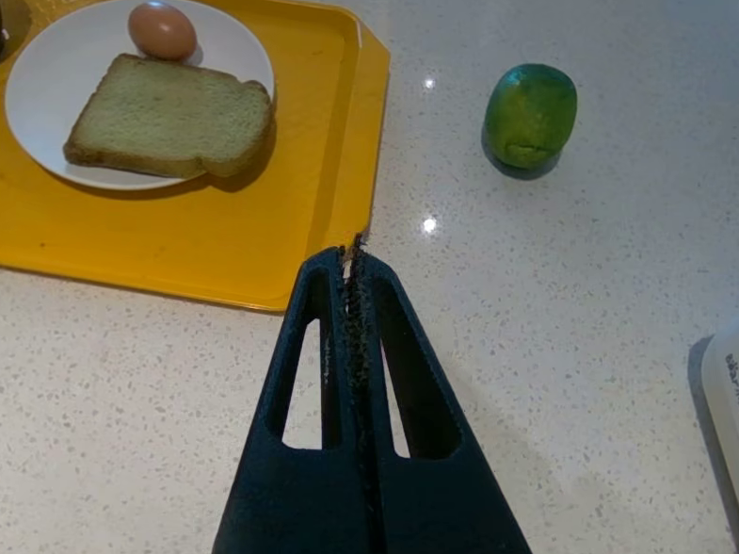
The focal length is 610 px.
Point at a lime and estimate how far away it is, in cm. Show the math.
Pixel: (532, 102)
Opposite edges: (515, 167), (544, 65)
Apparent span = √((544 - 515)² + (167 - 65)²) = 106 px
Physical span ≈ 7.3 cm
Depth = focal length × physical span / apparent span = 610 × 7.3 / 106 = 42.0 cm
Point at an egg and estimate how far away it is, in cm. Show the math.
Pixel: (159, 26)
Opposite edges: (128, 19), (196, 42)
Apparent span = √((196 - 128)² + (42 - 19)²) = 72 px
Physical span ≈ 5.6 cm
Depth = focal length × physical span / apparent span = 610 × 5.6 / 72 = 47.4 cm
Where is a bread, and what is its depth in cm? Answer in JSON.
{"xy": [172, 121], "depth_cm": 43.0}
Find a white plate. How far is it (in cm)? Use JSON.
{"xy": [63, 61], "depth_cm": 47.8}
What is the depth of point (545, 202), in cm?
44.8
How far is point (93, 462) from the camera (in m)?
0.351
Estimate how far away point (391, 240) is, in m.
0.425
